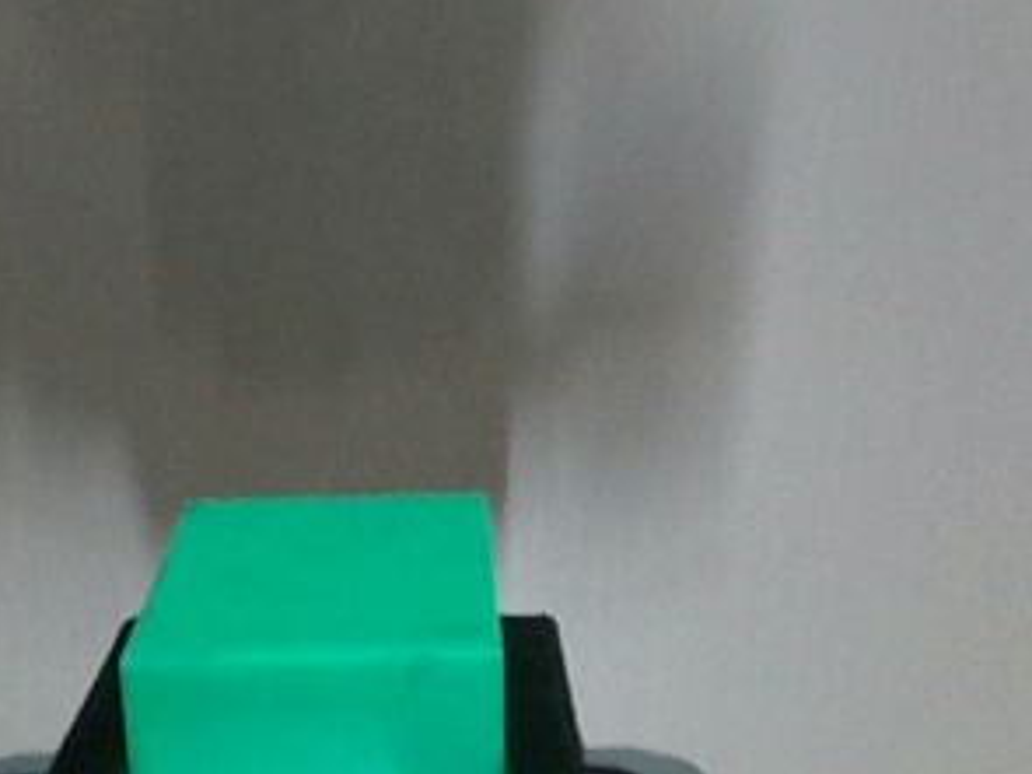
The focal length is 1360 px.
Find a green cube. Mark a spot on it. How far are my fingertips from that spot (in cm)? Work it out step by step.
Where the fingertips would meet: at (339, 688), depth ≈ 16.4 cm
Green cube: at (316, 660), depth ≈ 11.9 cm
Ahead = object depth - fingertip depth = 11.9 - 16.4 = -4.5 cm
Right of the fingertips ≈ 0.1 cm
Down from the fingertips ≈ -1.9 cm
Straight-line distance = √(ahead² + right² + down²) = √((-4.5)² + 0.1² + (-1.9)²) = 4.9 cm
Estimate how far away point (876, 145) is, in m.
0.18
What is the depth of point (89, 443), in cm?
17.8
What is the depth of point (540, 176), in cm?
17.6
